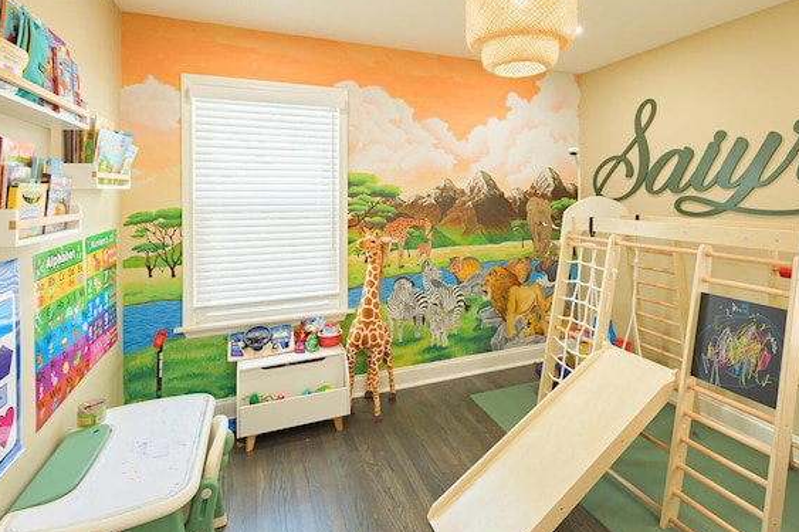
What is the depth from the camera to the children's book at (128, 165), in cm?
205.1
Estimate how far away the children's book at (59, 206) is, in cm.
140.5
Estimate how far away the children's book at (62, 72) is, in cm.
151.2
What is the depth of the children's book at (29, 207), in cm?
123.5
